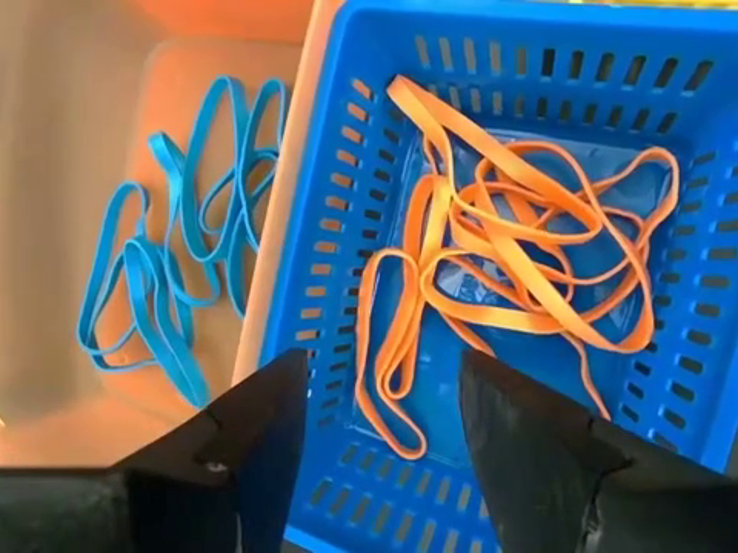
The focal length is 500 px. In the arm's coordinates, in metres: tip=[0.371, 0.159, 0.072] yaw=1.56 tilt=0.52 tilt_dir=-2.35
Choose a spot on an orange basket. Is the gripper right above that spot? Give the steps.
Orange basket: pixel (97, 71)
Where the gripper would land: (449, 337)
Error right in the picture ≈ -0.143 m
Error up in the picture ≈ 0.108 m
Picture right, in the arm's axes = (cos(yaw), sin(yaw)) = (cos(1.56), sin(1.56)) = (0.011, 1.000)
Picture up, in the arm's axes = (-sin(yaw), cos(yaw)) = (-1.000, 0.011)
Move = error right × picture right + error up × picture up = -0.143 × (0.011, 1.000) + 0.108 × (-1.000, 0.011) = (-0.110, -0.142) m
Target = tip + move = (0.371, 0.159) + (-0.110, -0.142) = (0.261, 0.017) m
Distance to move = √((-0.110)² + (-0.142)²) = 0.180 m
Lined up (within 0.02 m)? 0.180 ≥ 0.02, so no
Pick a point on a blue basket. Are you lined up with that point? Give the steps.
Blue basket: pixel (609, 79)
Where the gripper would land: (449, 337)
Error right in the picture ≈ 0.047 m
Error up in the picture ≈ 0.073 m
Picture right, in the arm's axes = (cos(yaw), sin(yaw)) = (cos(1.56), sin(1.56)) = (0.011, 1.000)
Picture up, in the arm's axes = (-sin(yaw), cos(yaw)) = (-1.000, 0.011)
Move = error right × picture right + error up × picture up = 0.047 × (0.011, 1.000) + 0.073 × (-1.000, 0.011) = (-0.072, 0.048) m
Target = tip + move = (0.371, 0.159) + (-0.072, 0.048) = (0.299, 0.207) m
Distance to move = √((-0.072)² + 0.048²) = 0.087 m
Lined up (within 0.02 m)? 0.087 ≥ 0.02, so no
